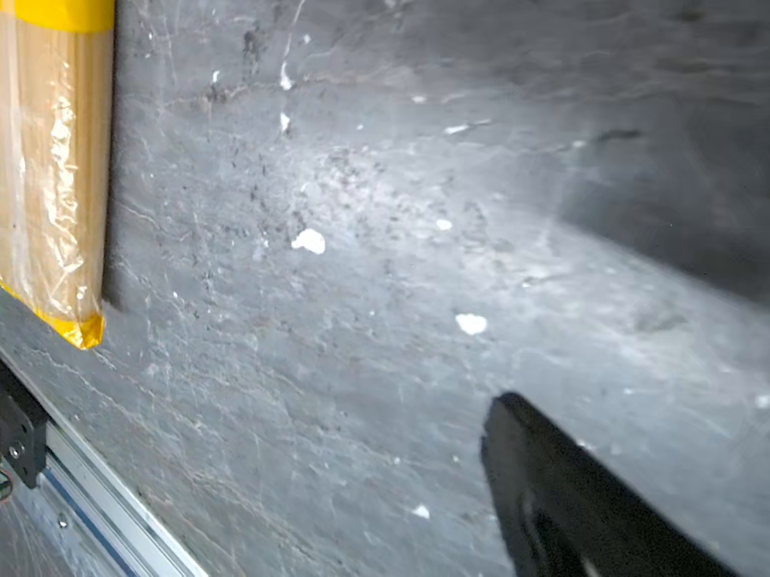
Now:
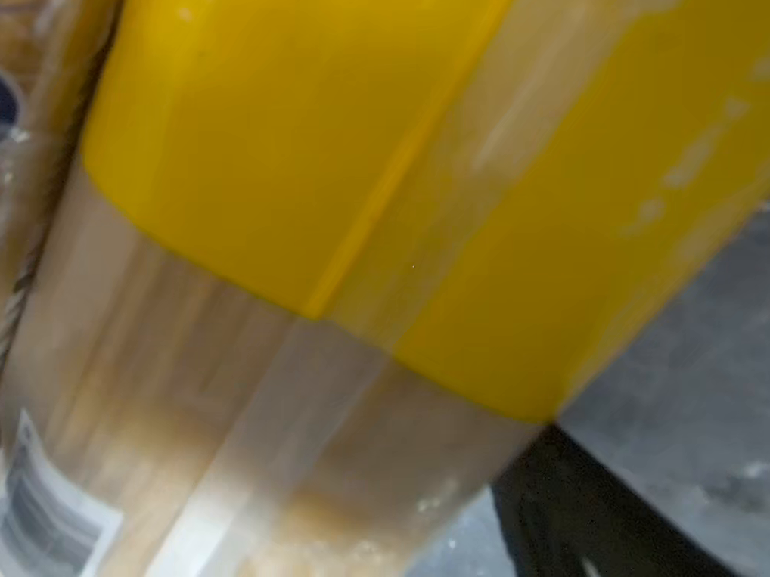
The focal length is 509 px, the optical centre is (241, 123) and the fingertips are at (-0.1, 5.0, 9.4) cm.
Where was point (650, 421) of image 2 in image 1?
[177, 66]
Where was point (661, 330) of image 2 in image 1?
[159, 16]
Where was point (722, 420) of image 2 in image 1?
[194, 54]
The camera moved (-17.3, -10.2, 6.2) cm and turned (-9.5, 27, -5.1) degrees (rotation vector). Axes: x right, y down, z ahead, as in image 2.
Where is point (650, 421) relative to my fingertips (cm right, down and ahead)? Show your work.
Same point in image 1: (177, 66)
Lens distortion: small
Corrected for the turn = (177, 66) rotated by (9.5, -27, 5.1) degrees = (-102, -64)
Parallax in x = -102 - 650 = -752 px
Pixels from centre = -102 - 241 = -343 px
Depth = (focal length * move right - pixels from centre * move ahead) / parallax = (509 * (-17.3) - (-343) * 6.2) / (-752) = (-8805.7 - (-2126.6)) / (-752) = -6679.1 / (-752) = 8.9 cm
Right of the camera ~ 7.2 cm
Down from the camera ~ 4.9 cm
From the fingertips = (right, down, depth) - fingertips = (7.2, 4.9, 8.9) - (-0.1, 5.0, 9.4) = (7.3, -0.1, -0.5) cm
Would closing now pinch that exact spot? no
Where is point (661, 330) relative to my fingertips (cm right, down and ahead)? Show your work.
Same point in image 1: (159, 16)
Lens distortion: small
Corrected for the turn = (159, 16) rotated by (9.5, -27, 5.1) degrees = (-128, -135)
Parallax in x = -128 - 661 = -789 px
Pixels from centre = -128 - 241 = -369 px
Depth = (focal length * move right - pixels from centre * move ahead) / parallax = (509 * (-17.3) - (-369) * 6.2) / (-789) = (-8805.7 - (-2287.8)) / (-789) = -6517.9 / (-789) = 8.3 cm
Right of the camera ~ 6.9 cm
Down from the camera ~ 3.1 cm
From the fingertips = (right, down, depth) - fingertips = (6.9, 3.1, 8.3) - (-0.1, 5.0, 9.4) = (7.0, -1.9, -1.1) cm
Would closing now pinch that exact spot? no
